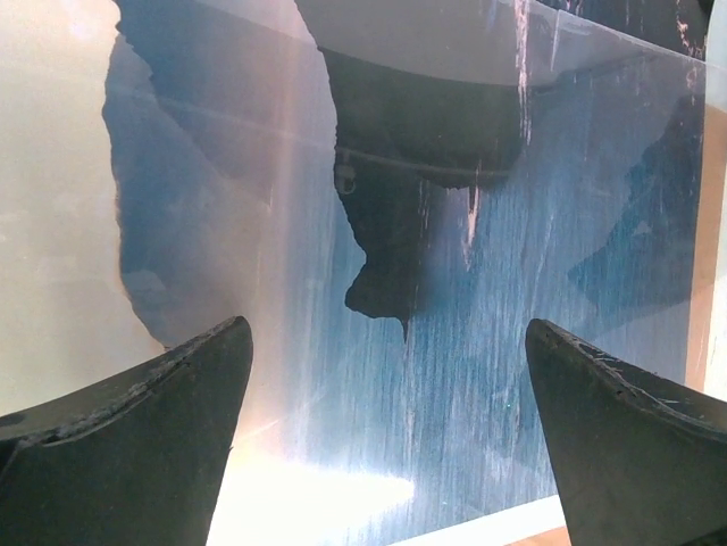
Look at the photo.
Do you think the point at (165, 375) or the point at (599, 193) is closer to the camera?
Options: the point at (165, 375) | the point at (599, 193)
the point at (165, 375)

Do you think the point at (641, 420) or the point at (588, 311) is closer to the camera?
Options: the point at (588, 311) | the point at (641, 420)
the point at (641, 420)

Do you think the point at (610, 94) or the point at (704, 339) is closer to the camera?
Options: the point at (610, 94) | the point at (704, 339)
the point at (610, 94)

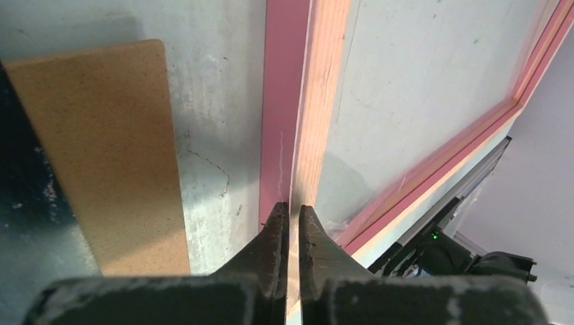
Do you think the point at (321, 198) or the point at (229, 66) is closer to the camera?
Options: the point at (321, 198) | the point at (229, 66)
the point at (229, 66)

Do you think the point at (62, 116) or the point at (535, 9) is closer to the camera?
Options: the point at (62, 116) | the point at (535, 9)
the point at (62, 116)

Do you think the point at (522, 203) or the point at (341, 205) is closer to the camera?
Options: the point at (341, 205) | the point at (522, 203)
the point at (341, 205)

